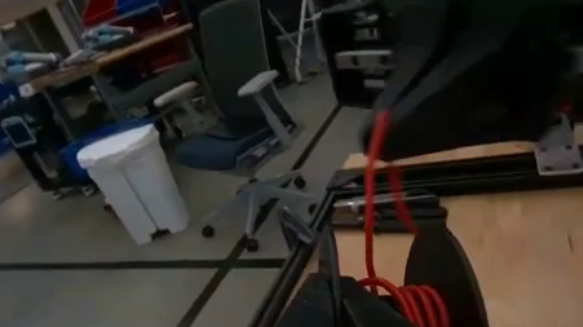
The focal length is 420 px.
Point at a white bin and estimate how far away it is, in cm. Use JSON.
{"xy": [124, 158], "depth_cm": 224.1}
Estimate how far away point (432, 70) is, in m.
0.161
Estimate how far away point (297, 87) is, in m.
4.645
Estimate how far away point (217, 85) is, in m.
2.108
